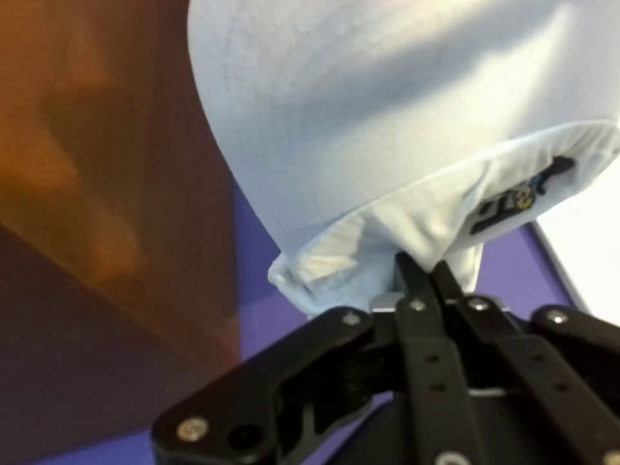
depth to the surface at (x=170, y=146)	0.462 m.
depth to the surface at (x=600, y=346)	0.106 m.
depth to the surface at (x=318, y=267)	0.166 m.
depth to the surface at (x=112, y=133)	0.364 m.
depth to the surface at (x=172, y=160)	0.458 m.
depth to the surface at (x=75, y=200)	0.292 m.
